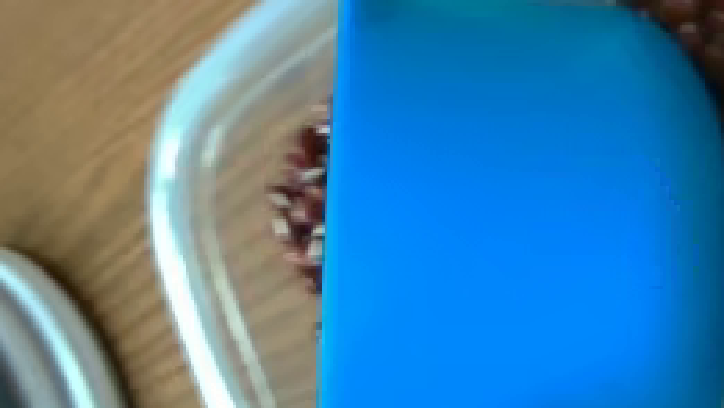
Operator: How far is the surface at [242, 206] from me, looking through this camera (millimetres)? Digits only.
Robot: 208
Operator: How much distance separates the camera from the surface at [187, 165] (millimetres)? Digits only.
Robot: 194
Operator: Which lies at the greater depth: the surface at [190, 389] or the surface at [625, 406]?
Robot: surface at [190, 389]
